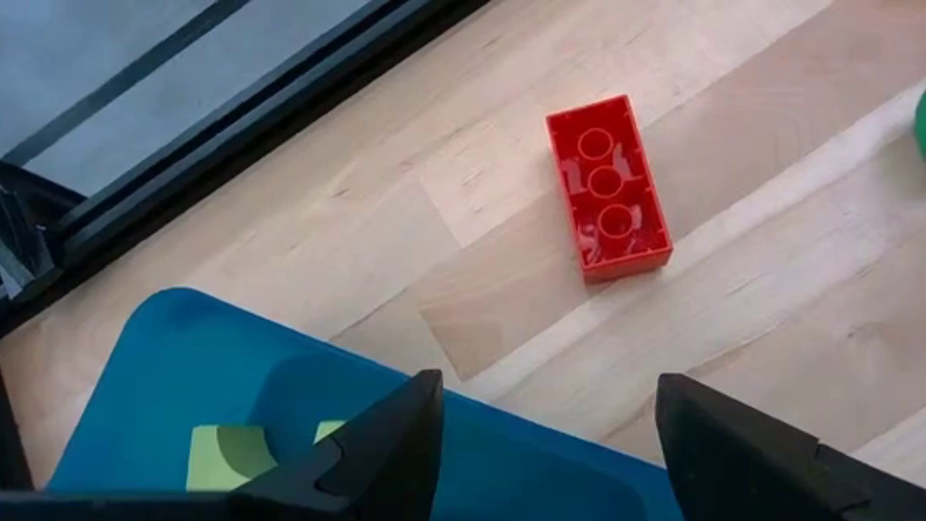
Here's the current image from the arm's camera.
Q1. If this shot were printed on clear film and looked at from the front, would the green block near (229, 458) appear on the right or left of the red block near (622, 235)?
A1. Left.

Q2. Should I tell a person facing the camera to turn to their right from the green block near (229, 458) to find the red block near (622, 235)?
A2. No.

